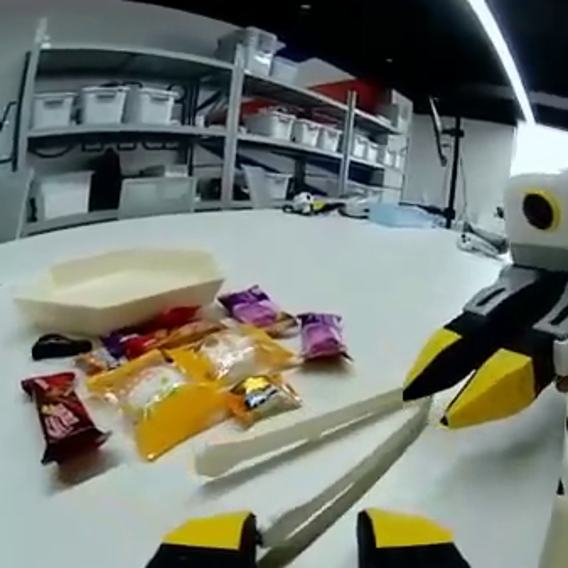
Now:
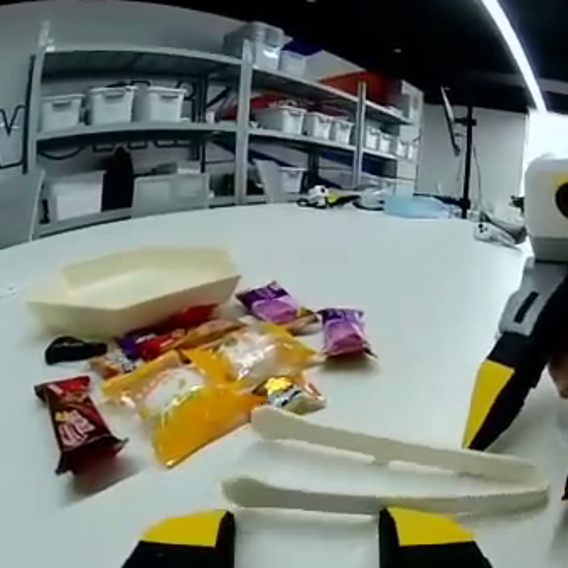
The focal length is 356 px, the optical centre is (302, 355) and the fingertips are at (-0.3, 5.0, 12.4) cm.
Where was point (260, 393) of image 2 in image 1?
[238, 392]
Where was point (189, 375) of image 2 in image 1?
[171, 373]
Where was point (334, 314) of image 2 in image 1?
[313, 318]
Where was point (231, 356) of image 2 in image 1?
[212, 356]
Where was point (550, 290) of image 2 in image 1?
[516, 288]
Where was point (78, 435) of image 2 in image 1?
[63, 427]
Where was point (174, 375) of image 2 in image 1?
[157, 372]
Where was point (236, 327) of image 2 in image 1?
[217, 329]
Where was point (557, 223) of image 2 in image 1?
[523, 230]
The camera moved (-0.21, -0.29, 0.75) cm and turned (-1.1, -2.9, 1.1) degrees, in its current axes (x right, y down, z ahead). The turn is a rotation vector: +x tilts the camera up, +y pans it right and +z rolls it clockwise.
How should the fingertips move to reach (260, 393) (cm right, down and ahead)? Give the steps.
Match in image 1: (238, 392)
Lens distortion: small
Corrected for the turn = (238, 392) rotated by (1.1, 2.9, -1.1) degrees = (257, 386)
Disparity in y = 386 - 393 = -7 px, too small to triangulate
Estimated depth: about 18.8 cm
Right of the camera = (x - centre x) * depth / focal length = (260 - 302) * 18.8 / 356 = -2.2 cm
Down from the camera = (y - centre y) * depth / focal length = (393 - 355) * 18.8 / 356 = 2.0 cm
Offset = (right, down, depth) - fingertips = (-2.2, 2.0, 18.8) - (-0.3, 5.0, 12.4) = (-1.9, -3.0, 6.4) cm
Is that point where the fingertips would close? no
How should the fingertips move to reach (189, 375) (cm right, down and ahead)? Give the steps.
Match in image 1: (171, 373)
Lens distortion: small
Corrected for the turn = (171, 373) rotated by (1.1, 2.9, -1.1) degrees = (191, 368)
Disparity in y = 368 - 375 = -7 px, too small to triangulate
Estimated depth: about 17.8 cm
Right of the camera = (x - centre x) * depth / focal length = (189 - 302) * 17.8 / 356 = -5.7 cm
Down from the camera = (y - centre y) * depth / focal length = (375 - 355) * 17.8 / 356 = 1.0 cm
Offset = (right, down, depth) - fingertips = (-5.7, 1.0, 17.8) - (-0.3, 5.0, 12.4) = (-5.4, -4.0, 5.4) cm
Is that point where the fingertips would close? no
